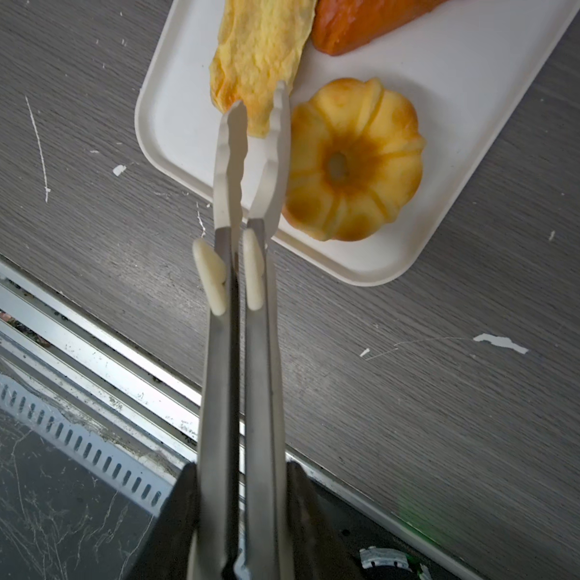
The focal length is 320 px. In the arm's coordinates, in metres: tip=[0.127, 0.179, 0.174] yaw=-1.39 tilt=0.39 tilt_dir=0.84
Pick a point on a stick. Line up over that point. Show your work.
Stick: pixel (260, 45)
Spot straight below the gripper: (291, 327)
Error right in the picture ≈ -0.018 m
Error up in the picture ≈ 0.172 m
Picture right, in the arm's axes = (cos(yaw), sin(yaw)) = (cos(-1.39), sin(-1.39)) = (0.180, -0.984)
Picture up, in the arm's axes = (-sin(yaw), cos(yaw)) = (0.984, 0.180)
Move = error right × picture right + error up × picture up = -0.018 × (0.180, -0.984) + 0.172 × (0.984, 0.180) = (0.166, 0.049) m
Target = tip + move = (0.127, 0.179) + (0.166, 0.049) = (0.293, 0.228) m
Length of the move = √(0.166² + 0.049²) = 0.173 m
Lined up already (within 0.02 m)? 0.173 ≥ 0.02, so no
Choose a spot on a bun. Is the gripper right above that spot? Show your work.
Bun: pixel (355, 161)
Spot straight below the gripper: (291, 327)
Error right in the picture ≈ 0.039 m
Error up in the picture ≈ 0.107 m
Picture right, in the arm's axes = (cos(yaw), sin(yaw)) = (cos(-1.39), sin(-1.39)) = (0.180, -0.984)
Picture up, in the arm's axes = (-sin(yaw), cos(yaw)) = (0.984, 0.180)
Move = error right × picture right + error up × picture up = 0.039 × (0.180, -0.984) + 0.107 × (0.984, 0.180) = (0.112, -0.019) m
Target = tip + move = (0.127, 0.179) + (0.112, -0.019) = (0.239, 0.160) m
Length of the move = √(0.112² + (-0.019)²) = 0.114 m
Lined up (within 0.02 m)? 0.114 ≥ 0.02, so no
